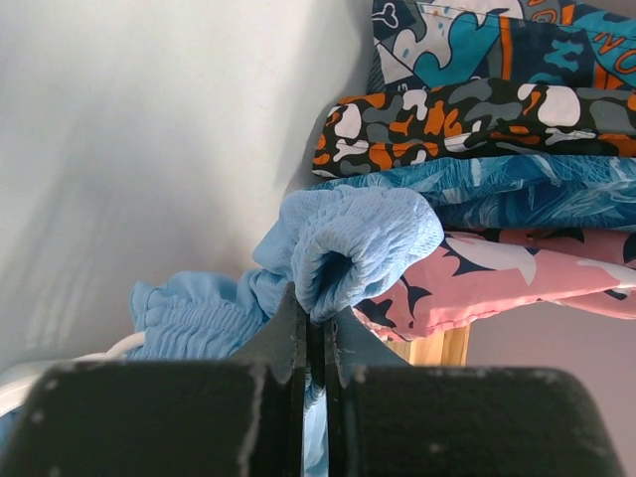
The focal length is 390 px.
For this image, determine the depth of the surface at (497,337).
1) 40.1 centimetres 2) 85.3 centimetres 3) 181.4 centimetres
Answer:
2)
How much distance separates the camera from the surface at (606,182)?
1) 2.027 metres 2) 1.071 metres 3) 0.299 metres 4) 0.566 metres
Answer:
3)
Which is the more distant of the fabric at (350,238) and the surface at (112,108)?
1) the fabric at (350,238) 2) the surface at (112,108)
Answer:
2)
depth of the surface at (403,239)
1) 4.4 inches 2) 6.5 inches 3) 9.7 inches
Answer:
1)
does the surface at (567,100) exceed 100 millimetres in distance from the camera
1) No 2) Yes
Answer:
2)
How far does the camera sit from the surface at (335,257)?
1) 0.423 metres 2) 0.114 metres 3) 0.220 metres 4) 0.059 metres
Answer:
2)
